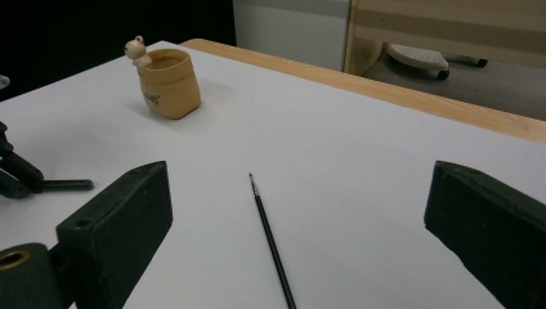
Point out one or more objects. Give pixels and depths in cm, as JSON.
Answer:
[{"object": "thin brush", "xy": [269, 237], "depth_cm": 24.7}]

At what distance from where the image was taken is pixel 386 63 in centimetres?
187.8

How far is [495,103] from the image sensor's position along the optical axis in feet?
4.80

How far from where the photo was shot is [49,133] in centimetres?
39.5

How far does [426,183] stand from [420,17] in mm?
1234

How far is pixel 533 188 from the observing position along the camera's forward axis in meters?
0.28

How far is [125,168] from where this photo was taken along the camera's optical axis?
13.03 inches

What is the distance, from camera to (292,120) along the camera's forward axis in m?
0.39

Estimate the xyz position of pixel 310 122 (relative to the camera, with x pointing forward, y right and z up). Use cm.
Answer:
(38.1, 5.2, 4.3)

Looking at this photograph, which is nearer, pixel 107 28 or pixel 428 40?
pixel 107 28

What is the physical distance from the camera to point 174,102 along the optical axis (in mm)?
386

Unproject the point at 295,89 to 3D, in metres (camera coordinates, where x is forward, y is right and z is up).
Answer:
(0.454, 0.037, 0.105)

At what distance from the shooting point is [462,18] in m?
1.14

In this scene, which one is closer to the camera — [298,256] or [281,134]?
[298,256]

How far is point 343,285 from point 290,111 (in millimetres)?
252

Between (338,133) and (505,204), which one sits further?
(338,133)

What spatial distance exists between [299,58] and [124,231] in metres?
1.64

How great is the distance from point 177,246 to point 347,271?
5.81 inches
